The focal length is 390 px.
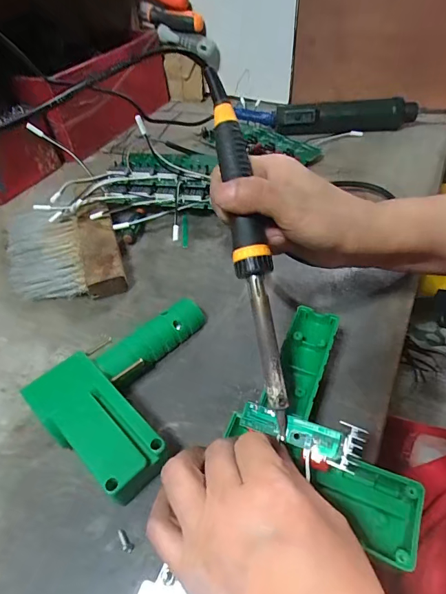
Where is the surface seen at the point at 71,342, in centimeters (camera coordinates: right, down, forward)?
(-13.8, 4.1, 35.2)

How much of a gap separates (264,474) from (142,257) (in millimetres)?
297

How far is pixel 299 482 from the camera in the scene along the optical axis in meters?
0.207

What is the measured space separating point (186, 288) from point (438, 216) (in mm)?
224

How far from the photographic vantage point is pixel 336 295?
14.37 inches

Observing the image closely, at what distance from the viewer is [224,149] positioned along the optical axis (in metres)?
0.253

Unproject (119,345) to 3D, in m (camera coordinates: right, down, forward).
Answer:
(-0.085, 0.040, 0.317)

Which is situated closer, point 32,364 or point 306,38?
point 32,364

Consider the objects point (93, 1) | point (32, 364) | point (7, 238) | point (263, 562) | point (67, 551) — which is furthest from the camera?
point (93, 1)

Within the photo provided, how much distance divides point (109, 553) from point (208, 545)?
0.344 feet

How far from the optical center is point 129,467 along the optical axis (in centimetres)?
24.3

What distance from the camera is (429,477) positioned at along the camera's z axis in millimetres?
407

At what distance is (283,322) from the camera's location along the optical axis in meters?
0.349

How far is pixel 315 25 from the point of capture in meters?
0.652

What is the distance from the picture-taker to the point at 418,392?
1.109m

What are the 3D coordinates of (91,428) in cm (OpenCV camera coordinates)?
(-8.9, 8.9, 26.1)

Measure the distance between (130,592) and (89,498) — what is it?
6.2 centimetres

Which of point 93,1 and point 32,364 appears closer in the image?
point 32,364

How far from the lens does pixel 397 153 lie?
0.536 metres

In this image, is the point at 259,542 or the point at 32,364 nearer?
the point at 259,542

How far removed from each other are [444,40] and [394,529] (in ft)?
2.089

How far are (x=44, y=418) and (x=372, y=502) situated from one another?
8.68 inches

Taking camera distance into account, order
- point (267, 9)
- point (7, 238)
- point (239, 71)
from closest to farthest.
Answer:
point (7, 238)
point (267, 9)
point (239, 71)
